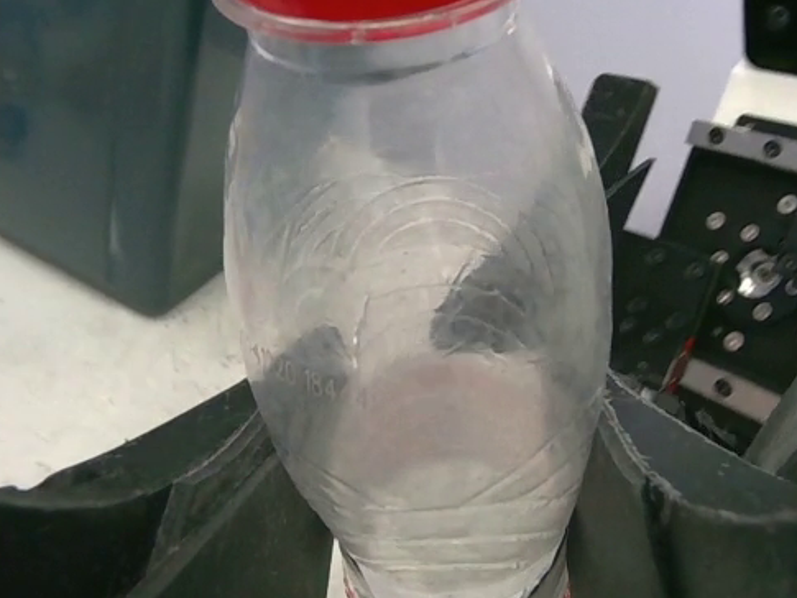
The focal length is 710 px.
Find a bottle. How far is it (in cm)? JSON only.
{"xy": [419, 235], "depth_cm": 7.5}
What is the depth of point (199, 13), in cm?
36.8
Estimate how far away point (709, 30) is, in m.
0.690
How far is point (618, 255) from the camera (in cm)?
25.2
